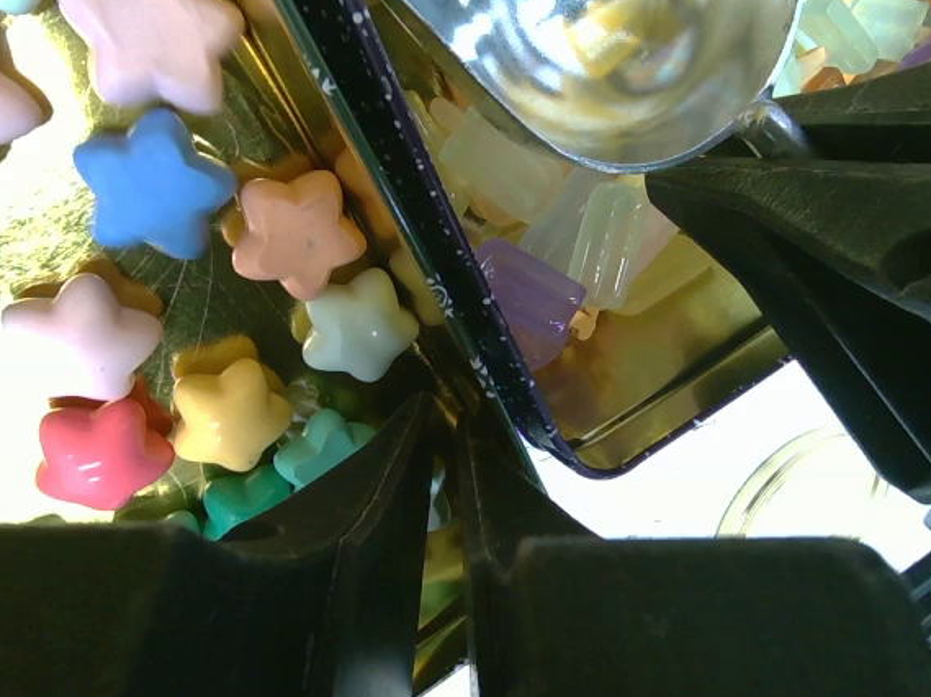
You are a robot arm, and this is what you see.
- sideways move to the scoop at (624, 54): Right by 0.03 metres.
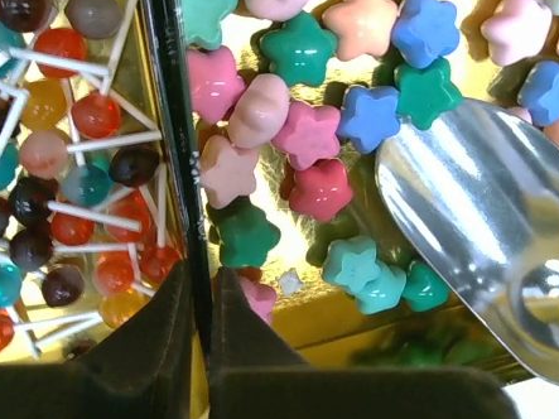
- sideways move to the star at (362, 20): Right by 0.05 metres.
